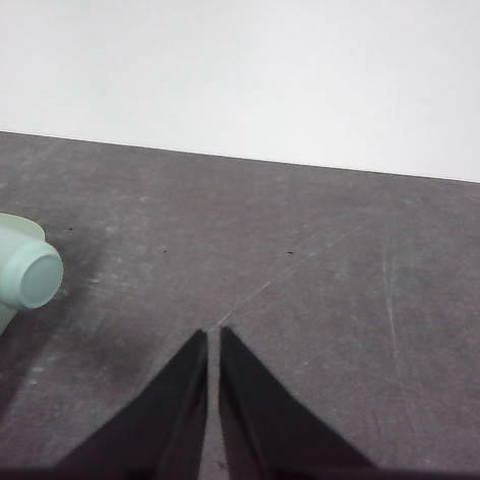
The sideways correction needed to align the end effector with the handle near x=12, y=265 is 8.4 cm to the left.
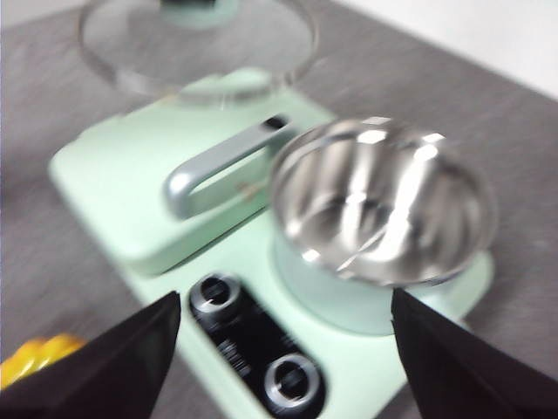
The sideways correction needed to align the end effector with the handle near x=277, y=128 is 0.8 cm to the left.
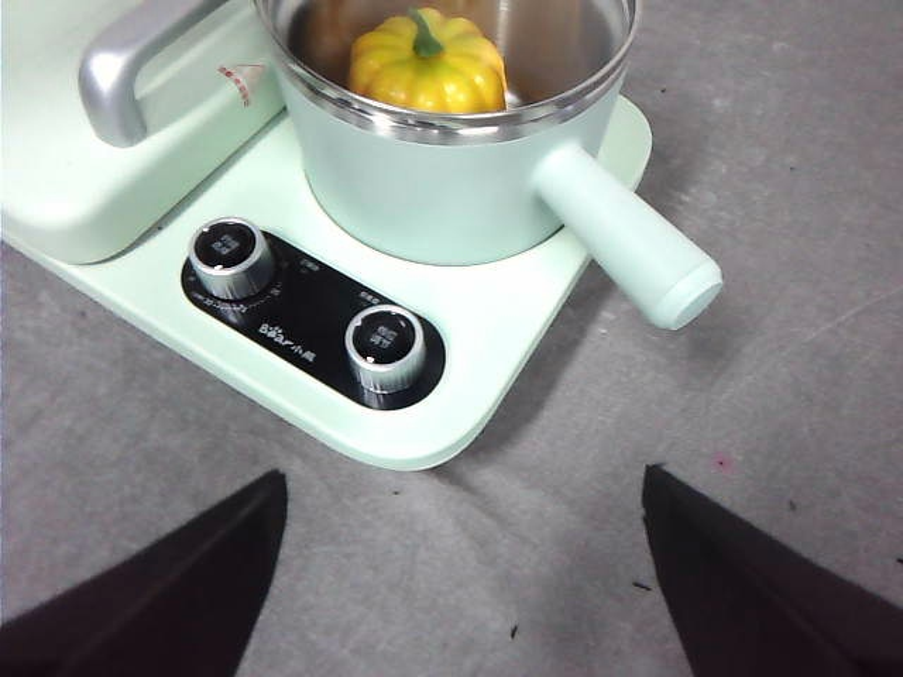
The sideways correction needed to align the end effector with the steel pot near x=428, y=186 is 1.5 cm to the left.
